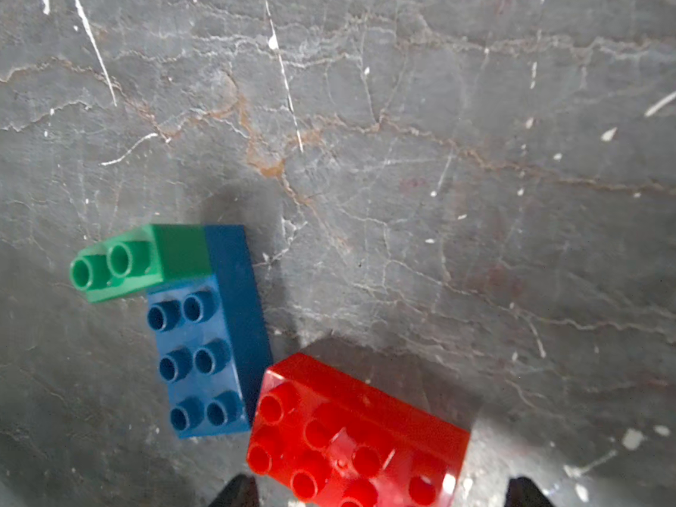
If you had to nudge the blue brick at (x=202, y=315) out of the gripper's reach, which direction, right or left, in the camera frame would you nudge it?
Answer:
left
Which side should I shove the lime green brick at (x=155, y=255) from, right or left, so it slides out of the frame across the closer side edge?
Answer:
right
